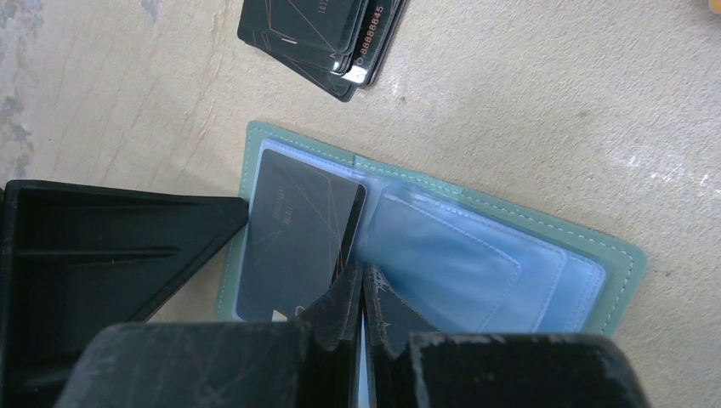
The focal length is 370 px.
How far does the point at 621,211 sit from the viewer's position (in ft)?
0.383

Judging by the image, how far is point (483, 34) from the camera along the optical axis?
0.416 ft

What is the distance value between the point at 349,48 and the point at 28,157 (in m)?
0.258

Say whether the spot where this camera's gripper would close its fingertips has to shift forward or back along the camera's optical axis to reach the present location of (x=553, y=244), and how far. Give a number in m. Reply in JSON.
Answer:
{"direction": "back", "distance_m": 0.023}

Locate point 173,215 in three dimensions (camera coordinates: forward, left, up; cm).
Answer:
(15.2, 8.1, -0.3)

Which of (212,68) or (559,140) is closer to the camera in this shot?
(559,140)

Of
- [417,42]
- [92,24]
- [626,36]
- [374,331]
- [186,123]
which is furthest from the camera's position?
[92,24]

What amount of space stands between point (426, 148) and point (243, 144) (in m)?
0.089

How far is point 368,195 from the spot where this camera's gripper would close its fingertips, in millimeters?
32

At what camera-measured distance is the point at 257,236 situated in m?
0.173

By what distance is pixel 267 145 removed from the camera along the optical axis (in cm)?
16.8

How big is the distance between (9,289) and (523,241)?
0.163 meters

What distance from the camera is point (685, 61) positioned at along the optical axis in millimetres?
106

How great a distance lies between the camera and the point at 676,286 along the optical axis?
0.114 m

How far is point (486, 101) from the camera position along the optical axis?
129 millimetres

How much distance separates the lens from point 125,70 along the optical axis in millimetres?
202

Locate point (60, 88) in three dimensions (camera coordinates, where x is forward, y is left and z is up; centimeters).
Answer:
(22.9, 19.2, 7.6)

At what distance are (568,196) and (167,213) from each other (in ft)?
0.498

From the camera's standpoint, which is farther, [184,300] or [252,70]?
[184,300]

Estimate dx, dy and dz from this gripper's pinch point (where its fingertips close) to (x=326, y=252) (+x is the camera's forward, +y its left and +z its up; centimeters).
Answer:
(0.8, 1.6, 0.8)

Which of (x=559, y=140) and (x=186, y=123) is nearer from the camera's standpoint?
(x=559, y=140)

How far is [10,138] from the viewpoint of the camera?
0.260 meters

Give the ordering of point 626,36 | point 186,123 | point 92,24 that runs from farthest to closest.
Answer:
point 92,24
point 186,123
point 626,36

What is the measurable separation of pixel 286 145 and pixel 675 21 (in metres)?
0.140

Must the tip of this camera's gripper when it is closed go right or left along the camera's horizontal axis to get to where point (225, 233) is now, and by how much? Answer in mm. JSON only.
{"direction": "left", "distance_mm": 61}

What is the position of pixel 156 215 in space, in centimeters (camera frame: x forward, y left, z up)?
(14.8, 8.5, -0.3)

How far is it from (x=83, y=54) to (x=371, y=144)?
19.3 centimetres
